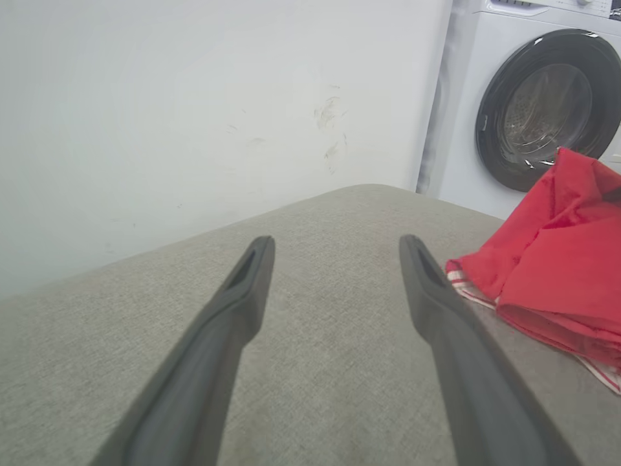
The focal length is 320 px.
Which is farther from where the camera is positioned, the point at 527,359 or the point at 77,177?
the point at 77,177

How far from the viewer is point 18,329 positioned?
254 millimetres

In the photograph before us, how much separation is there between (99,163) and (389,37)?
711 mm

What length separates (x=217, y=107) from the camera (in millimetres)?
531

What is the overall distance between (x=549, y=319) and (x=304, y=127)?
572 mm

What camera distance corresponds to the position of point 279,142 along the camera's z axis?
64.5 centimetres

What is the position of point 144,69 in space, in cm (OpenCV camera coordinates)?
(-22.3, -22.1, 44.2)

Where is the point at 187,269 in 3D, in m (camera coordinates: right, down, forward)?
(-0.119, 0.035, 0.326)

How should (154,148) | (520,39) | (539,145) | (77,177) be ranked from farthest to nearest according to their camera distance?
(539,145) > (520,39) > (154,148) > (77,177)

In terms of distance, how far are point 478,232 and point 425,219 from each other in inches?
2.93

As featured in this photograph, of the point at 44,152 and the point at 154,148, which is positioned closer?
the point at 44,152

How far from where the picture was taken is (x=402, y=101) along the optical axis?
2.999ft

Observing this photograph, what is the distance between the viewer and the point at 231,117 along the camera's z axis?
21.85 inches

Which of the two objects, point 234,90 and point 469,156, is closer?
point 234,90

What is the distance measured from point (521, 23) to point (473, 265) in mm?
845

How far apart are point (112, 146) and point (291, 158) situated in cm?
32.5

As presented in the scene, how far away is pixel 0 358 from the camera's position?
0.225 meters

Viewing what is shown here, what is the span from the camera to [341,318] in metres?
0.256

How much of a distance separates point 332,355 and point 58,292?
252 millimetres

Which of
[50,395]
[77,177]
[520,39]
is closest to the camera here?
[50,395]

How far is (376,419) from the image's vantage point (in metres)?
0.182

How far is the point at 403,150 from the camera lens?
39.93 inches

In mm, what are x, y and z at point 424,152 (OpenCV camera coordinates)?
(418, -298, 1122)
